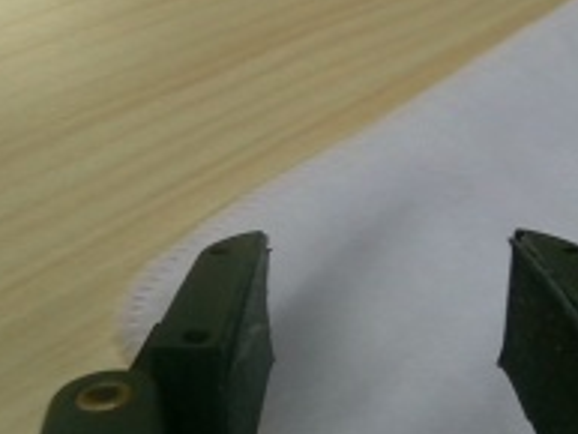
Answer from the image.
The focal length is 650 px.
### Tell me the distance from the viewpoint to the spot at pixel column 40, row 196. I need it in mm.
Maybe 145 millimetres.

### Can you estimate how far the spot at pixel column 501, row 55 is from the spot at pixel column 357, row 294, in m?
Roughly 0.101 metres in a straight line.

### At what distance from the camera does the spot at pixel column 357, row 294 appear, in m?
That's 0.144 metres.

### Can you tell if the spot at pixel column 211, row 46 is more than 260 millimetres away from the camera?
no

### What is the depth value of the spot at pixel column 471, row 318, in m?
Its depth is about 0.145 metres.

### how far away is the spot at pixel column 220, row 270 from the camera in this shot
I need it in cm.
9.0 centimetres, roughly.

